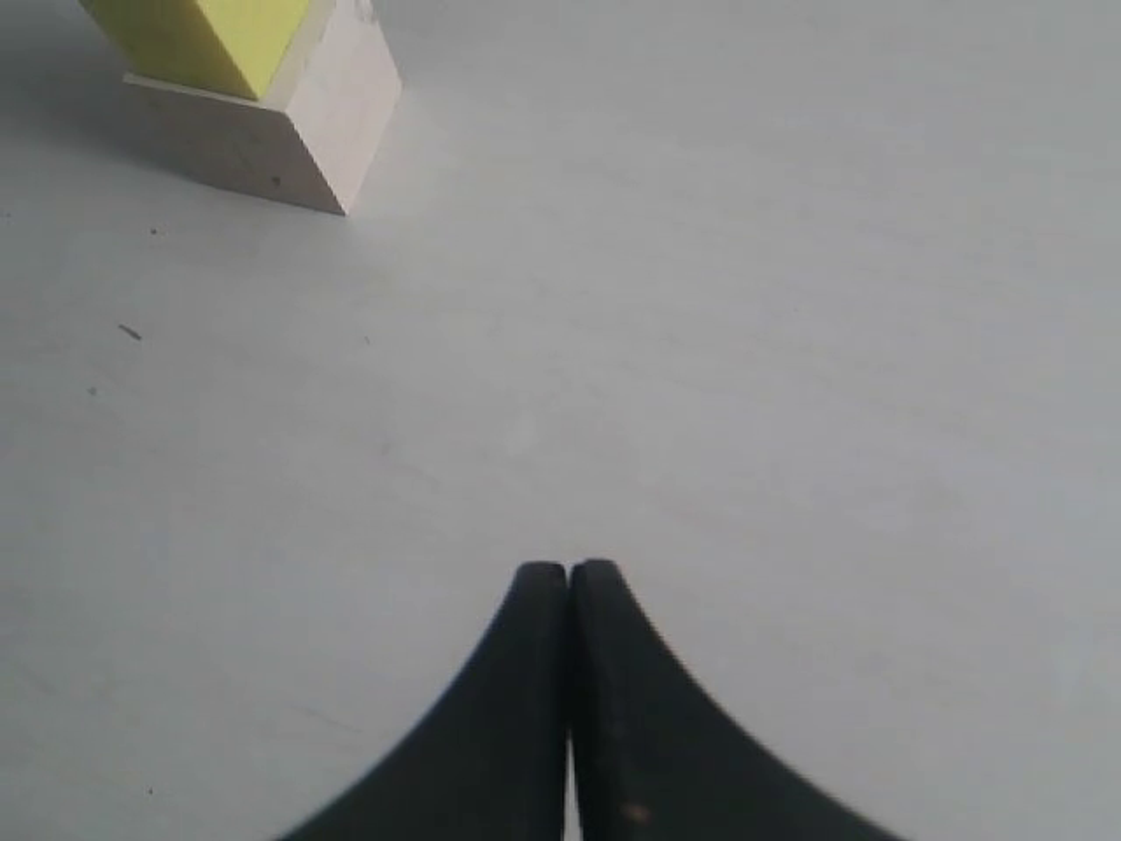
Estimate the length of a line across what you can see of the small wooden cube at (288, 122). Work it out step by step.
Real size: about 11.3 cm
Opposite edges: (184, 165), (399, 78)
Size in pixels = sqrt((399 - 184)^2 + (165 - 78)^2) = 232 px
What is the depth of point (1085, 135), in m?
0.407
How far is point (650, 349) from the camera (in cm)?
38.8
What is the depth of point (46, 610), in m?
0.371
